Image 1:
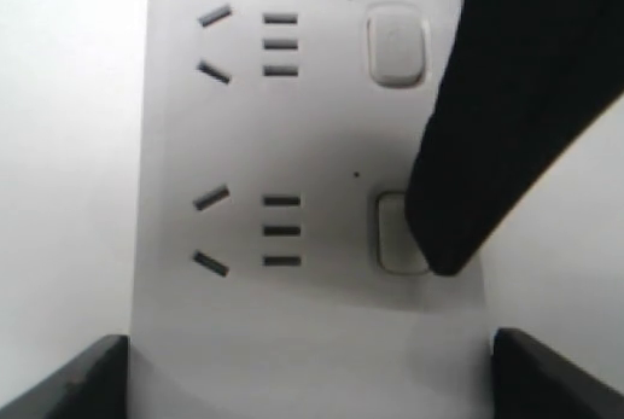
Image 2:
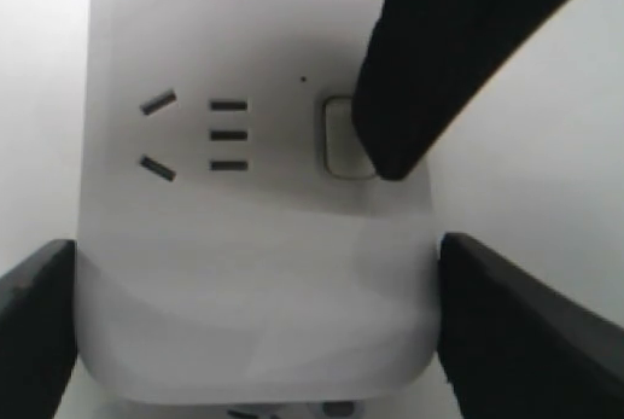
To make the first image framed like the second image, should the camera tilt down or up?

Down

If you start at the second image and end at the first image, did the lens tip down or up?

Up

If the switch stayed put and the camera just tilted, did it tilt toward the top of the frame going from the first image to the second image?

No

